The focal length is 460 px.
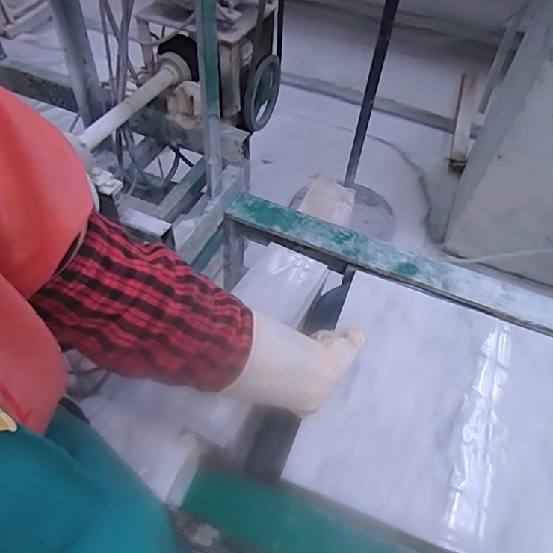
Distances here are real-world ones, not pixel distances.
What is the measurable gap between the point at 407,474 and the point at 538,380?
0.720 feet

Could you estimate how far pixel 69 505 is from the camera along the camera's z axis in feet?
0.707

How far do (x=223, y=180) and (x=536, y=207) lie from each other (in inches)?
37.69

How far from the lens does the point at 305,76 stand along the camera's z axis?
93.63 inches

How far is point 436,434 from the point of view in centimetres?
51.9

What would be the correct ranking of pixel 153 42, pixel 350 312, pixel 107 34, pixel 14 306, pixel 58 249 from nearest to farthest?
pixel 14 306 → pixel 58 249 → pixel 350 312 → pixel 107 34 → pixel 153 42

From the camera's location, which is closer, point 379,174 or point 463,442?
point 463,442

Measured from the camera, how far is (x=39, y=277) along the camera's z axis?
0.260 meters

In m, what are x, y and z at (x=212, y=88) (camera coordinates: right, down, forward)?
(-0.144, -0.423, 1.030)

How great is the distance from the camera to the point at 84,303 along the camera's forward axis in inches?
12.06

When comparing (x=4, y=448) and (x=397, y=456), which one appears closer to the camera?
(x=4, y=448)

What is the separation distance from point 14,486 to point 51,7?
115.9cm

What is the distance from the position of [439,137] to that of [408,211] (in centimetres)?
53.2

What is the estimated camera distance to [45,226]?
247mm

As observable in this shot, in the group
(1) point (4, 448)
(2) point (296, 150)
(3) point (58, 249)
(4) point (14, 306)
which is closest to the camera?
(1) point (4, 448)

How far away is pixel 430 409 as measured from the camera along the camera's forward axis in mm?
536

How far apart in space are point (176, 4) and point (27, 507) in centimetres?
120.6

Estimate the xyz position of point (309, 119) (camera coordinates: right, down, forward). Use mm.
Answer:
(151, -731, 2129)

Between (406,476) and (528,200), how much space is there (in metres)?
1.205

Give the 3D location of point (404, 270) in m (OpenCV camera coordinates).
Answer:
(0.201, -0.010, 0.716)

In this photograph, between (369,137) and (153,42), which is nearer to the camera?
(153,42)

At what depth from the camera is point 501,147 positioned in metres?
1.314

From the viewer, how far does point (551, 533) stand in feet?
1.528
